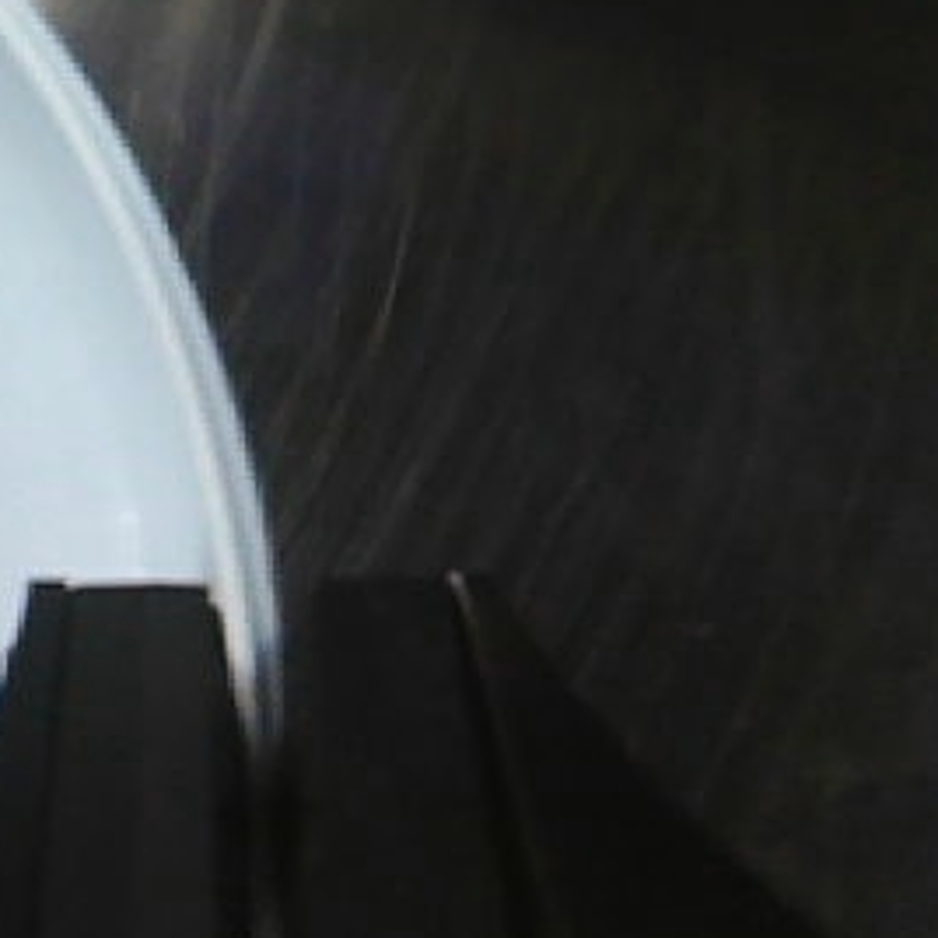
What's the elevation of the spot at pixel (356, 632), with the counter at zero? It's 0.181 m up.
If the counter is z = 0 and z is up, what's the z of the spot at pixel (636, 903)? It's 0.199 m up.
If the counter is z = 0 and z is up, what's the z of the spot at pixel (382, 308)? It's 0.000 m up.
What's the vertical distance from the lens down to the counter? The camera is at 0.282 m.
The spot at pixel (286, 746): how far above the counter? It's 0.186 m up.
